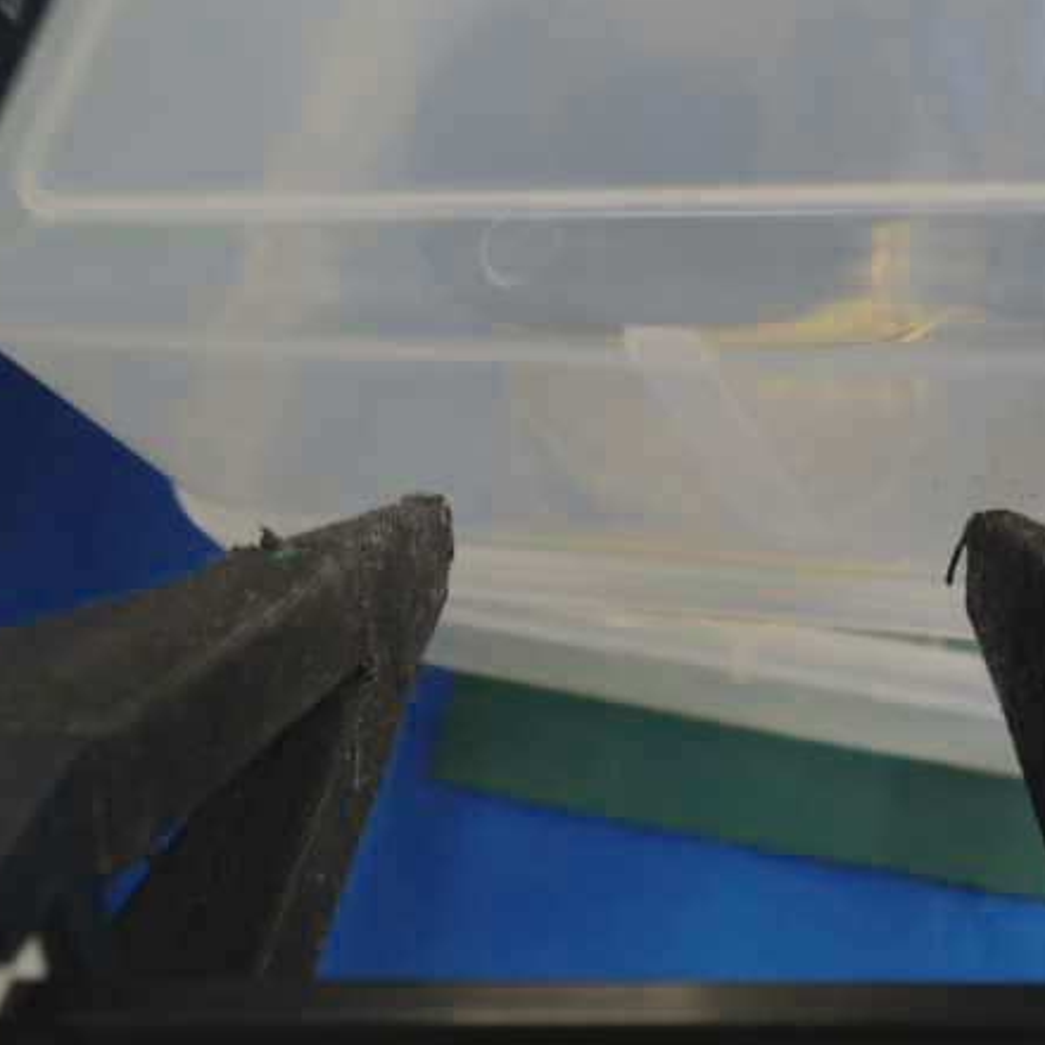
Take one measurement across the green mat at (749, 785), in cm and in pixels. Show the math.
Real span ≈ 2.2 cm
Edges: (739, 845), (759, 733)
Apparent span = √((759 - 739)² + (845 - 733)²) = 114 px
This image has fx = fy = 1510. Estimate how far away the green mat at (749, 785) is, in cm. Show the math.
Distance from the camera = focal length × real span / apparent span = 1510 × 2.2 / 114 = 29.1 cm
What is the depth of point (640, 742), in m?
0.297
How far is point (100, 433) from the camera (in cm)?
34.1
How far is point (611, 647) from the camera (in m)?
0.235
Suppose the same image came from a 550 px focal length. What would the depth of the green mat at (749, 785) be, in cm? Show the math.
Distance from the camera = focal length × real span / apparent span = 550 × 2.2 / 114 = 10.6 cm
